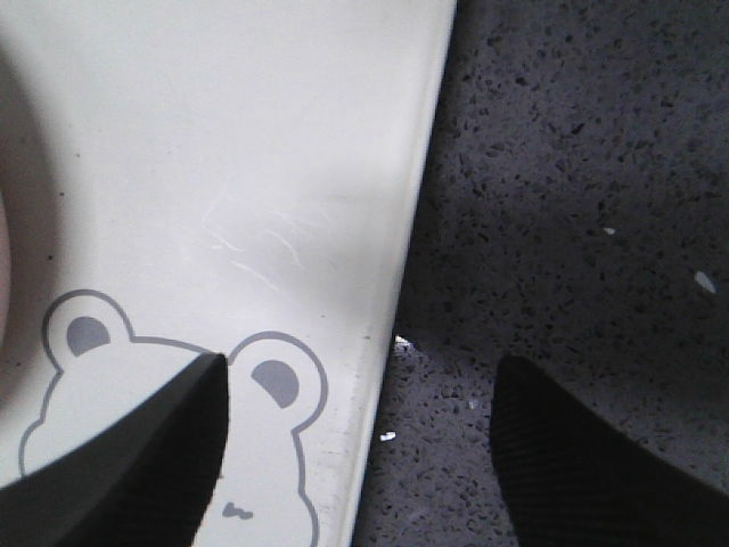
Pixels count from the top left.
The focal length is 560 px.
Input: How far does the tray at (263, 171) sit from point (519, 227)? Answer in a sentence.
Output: The actual distance between point (519, 227) and the tray at (263, 171) is close to 8.0 centimetres.
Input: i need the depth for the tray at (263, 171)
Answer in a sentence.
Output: The camera's distance to the tray at (263, 171) comes out to 17.5 centimetres.
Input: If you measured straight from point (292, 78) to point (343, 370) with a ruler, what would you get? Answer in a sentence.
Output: From point (292, 78) to point (343, 370) it is 9.2 centimetres.
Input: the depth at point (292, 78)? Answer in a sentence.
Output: Along the camera's viewing axis, point (292, 78) is 17.0 centimetres out.
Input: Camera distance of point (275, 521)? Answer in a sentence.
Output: Along the camera's viewing axis, point (275, 521) is 19.2 centimetres out.
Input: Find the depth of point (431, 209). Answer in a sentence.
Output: Relative to the camera, point (431, 209) sits at a depth of 17.0 centimetres.
